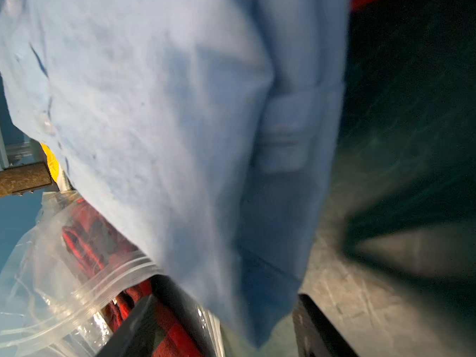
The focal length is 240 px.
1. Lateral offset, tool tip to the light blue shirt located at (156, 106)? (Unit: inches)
0.7 inches to the left
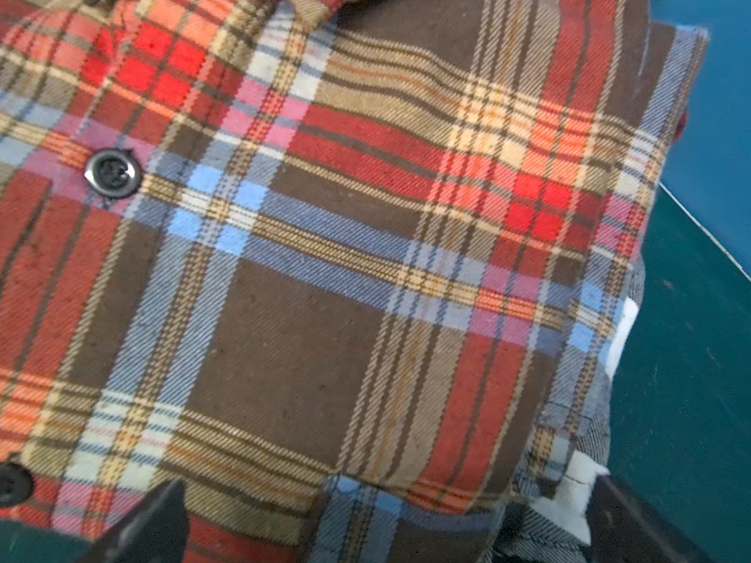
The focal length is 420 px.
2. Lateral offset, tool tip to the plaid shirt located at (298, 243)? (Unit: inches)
1.0 inches to the left
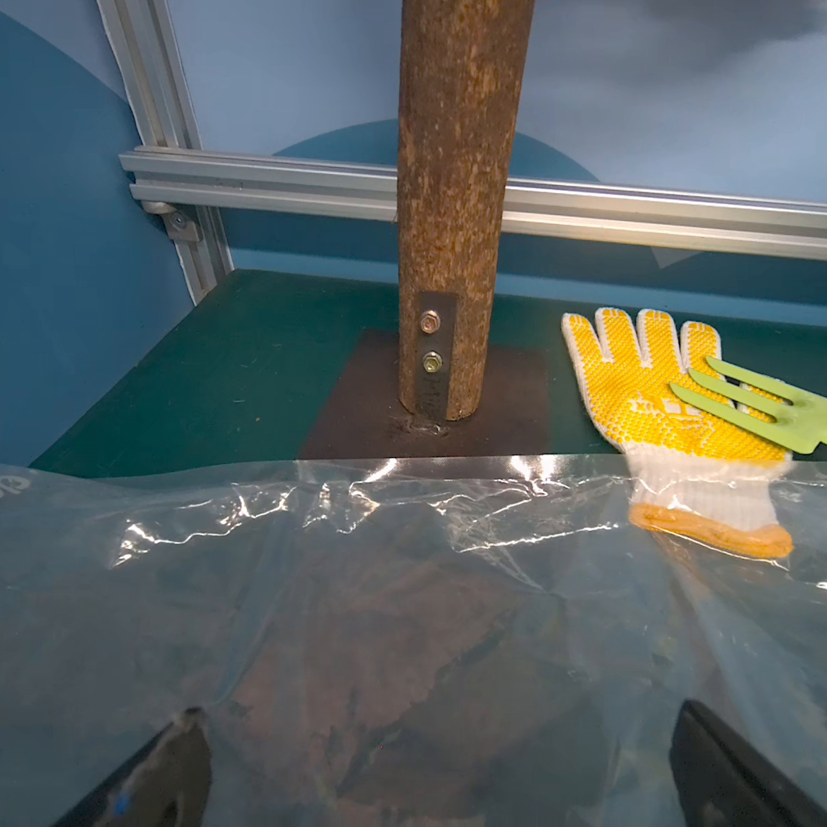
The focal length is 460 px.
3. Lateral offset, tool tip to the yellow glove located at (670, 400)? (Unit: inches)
5.5 inches to the right
